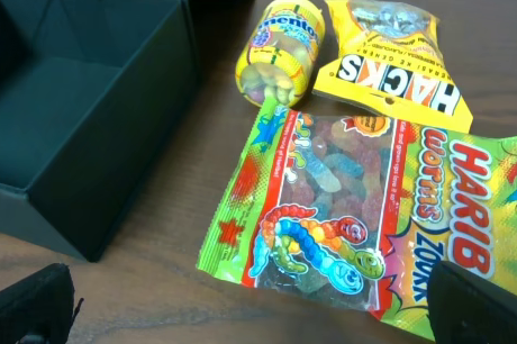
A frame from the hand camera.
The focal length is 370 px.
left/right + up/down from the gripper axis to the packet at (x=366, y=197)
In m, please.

right 0.070 and down 0.037

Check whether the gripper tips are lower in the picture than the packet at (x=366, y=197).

yes

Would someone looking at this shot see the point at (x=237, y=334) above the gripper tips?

no

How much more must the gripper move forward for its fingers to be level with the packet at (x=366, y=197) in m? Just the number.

0.110

